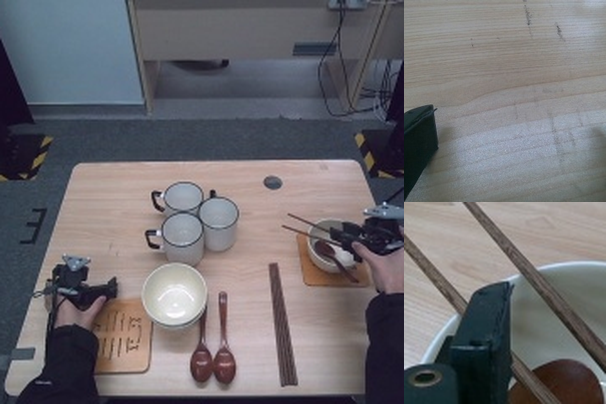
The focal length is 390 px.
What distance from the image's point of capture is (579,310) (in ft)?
0.57

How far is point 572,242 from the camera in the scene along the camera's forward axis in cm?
26.3

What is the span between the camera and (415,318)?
24.8 centimetres

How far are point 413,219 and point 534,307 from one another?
0.17 m

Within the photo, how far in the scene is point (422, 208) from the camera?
0.31 metres

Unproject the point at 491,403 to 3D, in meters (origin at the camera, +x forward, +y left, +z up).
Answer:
(0.076, 0.002, -0.019)

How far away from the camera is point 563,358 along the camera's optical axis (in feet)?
0.62

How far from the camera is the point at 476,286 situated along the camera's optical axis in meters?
0.25

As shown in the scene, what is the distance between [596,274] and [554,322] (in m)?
0.03

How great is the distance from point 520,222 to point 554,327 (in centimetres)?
12.4

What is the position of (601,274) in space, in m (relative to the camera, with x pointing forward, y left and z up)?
(0.161, -0.041, 0.012)

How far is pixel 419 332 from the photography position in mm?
241

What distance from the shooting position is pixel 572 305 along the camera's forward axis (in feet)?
0.56

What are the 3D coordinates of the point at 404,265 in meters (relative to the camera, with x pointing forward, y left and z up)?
(0.276, 0.068, 0.026)

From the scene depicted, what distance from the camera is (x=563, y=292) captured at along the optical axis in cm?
16.9

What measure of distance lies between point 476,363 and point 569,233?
20.9 centimetres
